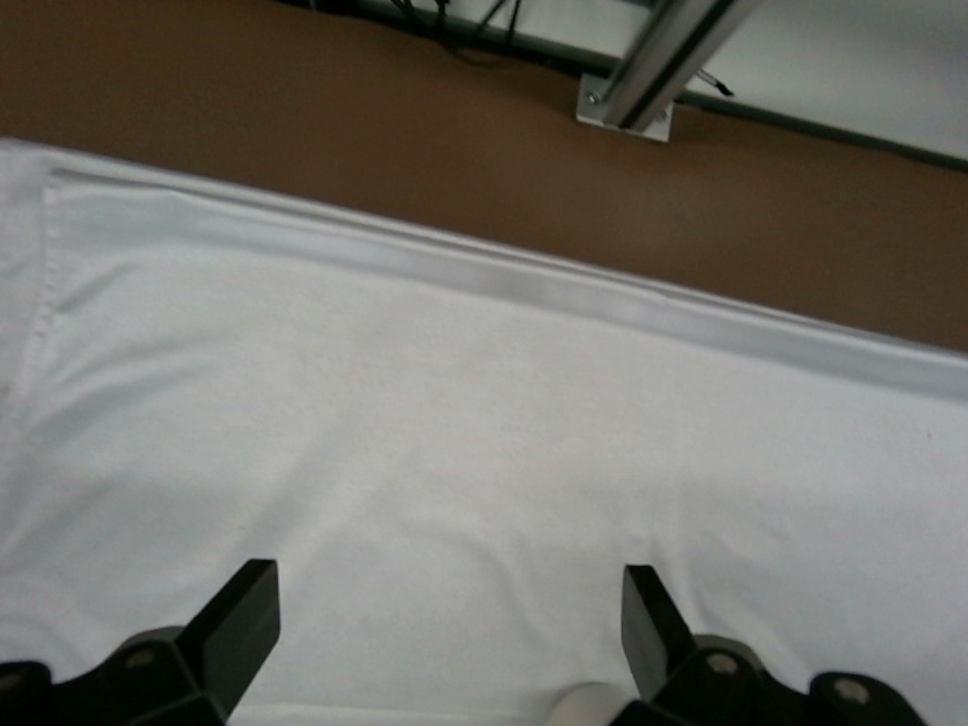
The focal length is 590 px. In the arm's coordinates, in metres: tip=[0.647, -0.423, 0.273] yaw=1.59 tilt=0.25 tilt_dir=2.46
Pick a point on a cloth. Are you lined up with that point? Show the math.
Cloth: at (454, 424)
Spot straight below the gripper: (416, 491)
Offset right in the image ≈ 0.029 m
Offset up in the image ≈ 0.049 m
Image right, in the arm's axes = (cos(yaw), sin(yaw)) = (cos(1.59), sin(1.59)) = (-0.019, 1.000)
Image up, in the arm's axes = (-sin(yaw), cos(yaw)) = (-1.000, -0.019)
Move = offset right × image right + offset up × image up = 0.029 × (-0.019, 1.000) + 0.049 × (-1.000, -0.019) = (-0.050, 0.028) m
Target = tip + move = (0.647, -0.423) + (-0.050, 0.028) = (0.597, -0.395) m
Distance to move = √((-0.050)² + 0.028²) = 0.057 m
Lined up (within 0.02 m)? 0.057 ≥ 0.02, so no
